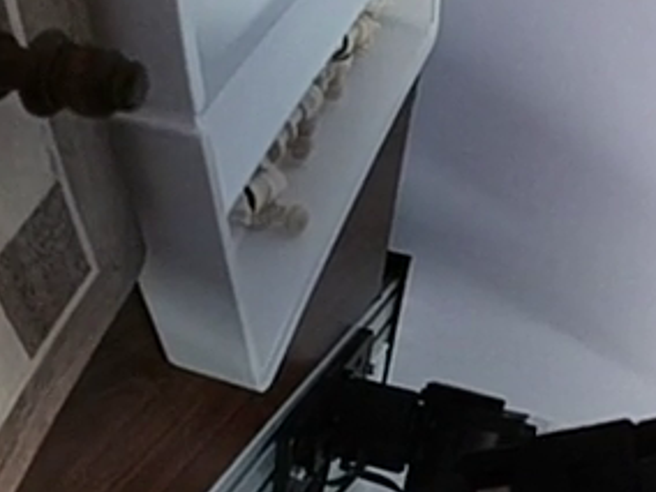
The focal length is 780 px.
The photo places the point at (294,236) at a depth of 0.344 m.
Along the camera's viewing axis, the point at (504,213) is 0.708 m out.
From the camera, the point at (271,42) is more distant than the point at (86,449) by 0.058 m.
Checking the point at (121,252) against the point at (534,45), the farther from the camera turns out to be the point at (534,45).
